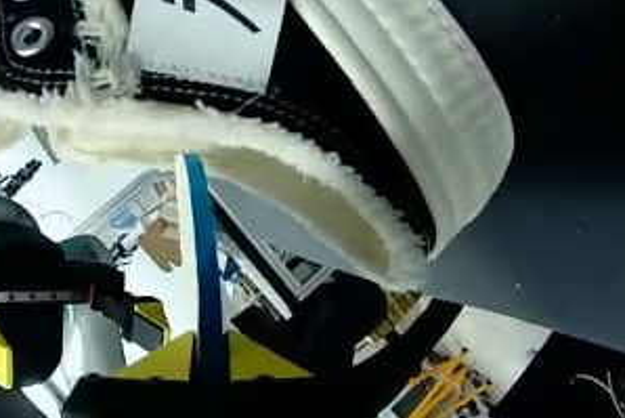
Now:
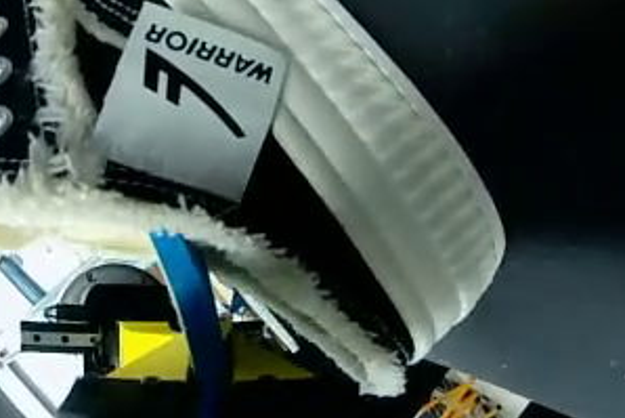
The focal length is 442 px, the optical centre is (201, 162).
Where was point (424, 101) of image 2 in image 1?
[440, 0]
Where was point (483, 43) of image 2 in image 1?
out of view
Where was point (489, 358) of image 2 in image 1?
[501, 287]
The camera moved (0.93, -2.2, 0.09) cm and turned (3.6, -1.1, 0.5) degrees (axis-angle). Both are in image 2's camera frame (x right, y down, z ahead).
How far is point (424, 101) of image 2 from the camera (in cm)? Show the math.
In image 1: (440, 0)
Lens distortion: too large to triangulate
Depth ≈ 10.0 cm
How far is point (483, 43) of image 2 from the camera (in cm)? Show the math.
In image 1: out of view, so can't triangulate
Depth ≈ 7.2 cm
